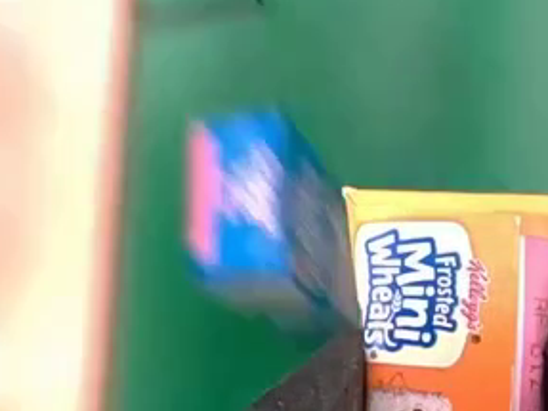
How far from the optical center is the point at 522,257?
90 millimetres

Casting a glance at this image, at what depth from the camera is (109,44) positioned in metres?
0.280

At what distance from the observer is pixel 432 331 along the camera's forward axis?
3.60 inches

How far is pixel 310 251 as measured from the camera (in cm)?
26.5

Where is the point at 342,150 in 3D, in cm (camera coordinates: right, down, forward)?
(4.4, -3.4, 39.1)

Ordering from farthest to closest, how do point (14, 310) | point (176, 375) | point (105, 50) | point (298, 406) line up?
point (176, 375) → point (105, 50) → point (14, 310) → point (298, 406)

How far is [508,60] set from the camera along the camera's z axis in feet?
1.228

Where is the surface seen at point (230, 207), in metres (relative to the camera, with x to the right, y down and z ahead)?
(-0.016, 0.001, 0.257)

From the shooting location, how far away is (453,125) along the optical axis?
371 mm

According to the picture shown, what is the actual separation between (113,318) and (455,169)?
21.6cm

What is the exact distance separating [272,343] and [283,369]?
0.057 ft

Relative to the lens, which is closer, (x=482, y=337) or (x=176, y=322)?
(x=482, y=337)

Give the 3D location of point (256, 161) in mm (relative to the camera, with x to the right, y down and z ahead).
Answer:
(-6, -18, 262)

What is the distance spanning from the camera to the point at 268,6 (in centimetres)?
45.4

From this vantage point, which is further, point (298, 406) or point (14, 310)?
point (14, 310)

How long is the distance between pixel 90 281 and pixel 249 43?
256mm

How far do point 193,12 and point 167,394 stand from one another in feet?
0.885

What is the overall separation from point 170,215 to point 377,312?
33.3 cm

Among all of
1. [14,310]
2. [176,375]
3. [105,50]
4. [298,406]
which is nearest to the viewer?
[298,406]

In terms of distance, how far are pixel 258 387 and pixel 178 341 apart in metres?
0.060

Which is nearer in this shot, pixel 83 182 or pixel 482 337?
pixel 482 337

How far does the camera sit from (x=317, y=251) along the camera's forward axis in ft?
0.907

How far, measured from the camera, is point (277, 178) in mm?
255
